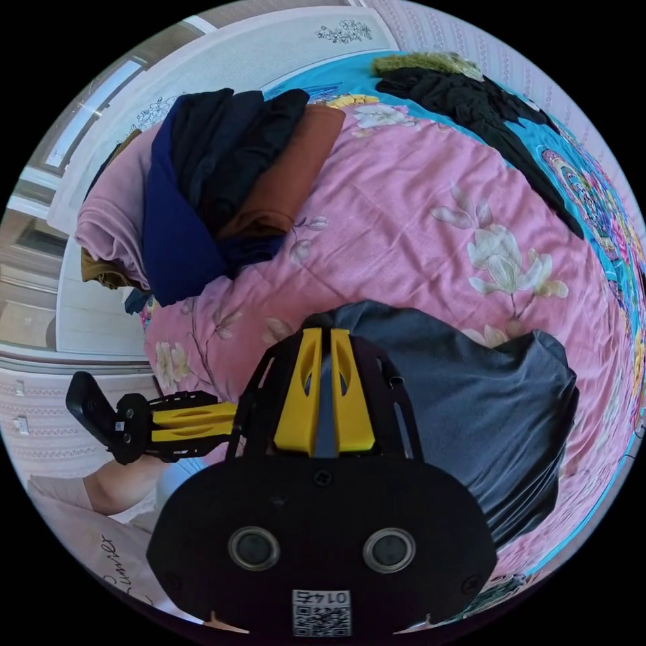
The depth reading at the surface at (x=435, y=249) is 16.5 cm.
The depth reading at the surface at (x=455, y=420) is 15.0 cm.
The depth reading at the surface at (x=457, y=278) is 15.9 cm.
